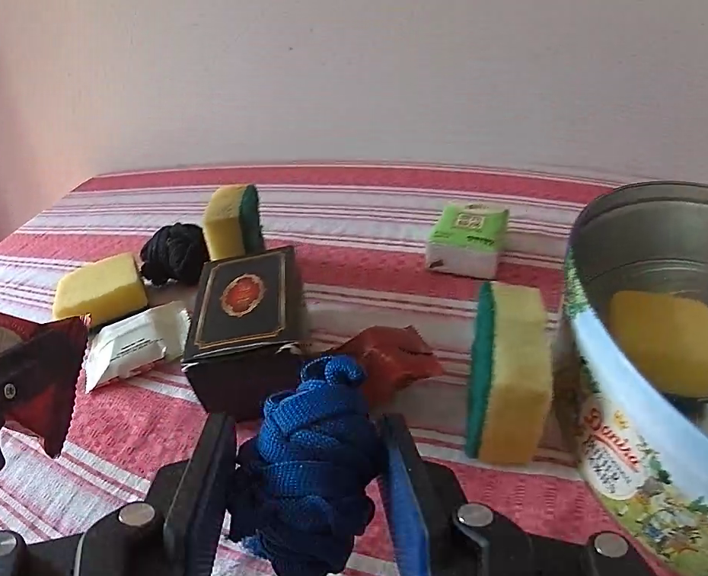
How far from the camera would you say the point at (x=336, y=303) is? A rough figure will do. 30 centimeters
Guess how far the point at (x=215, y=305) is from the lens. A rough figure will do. 22 centimeters
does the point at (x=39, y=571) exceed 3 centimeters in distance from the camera Yes
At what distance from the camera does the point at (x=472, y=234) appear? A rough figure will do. 30 centimeters
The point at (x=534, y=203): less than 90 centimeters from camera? Yes
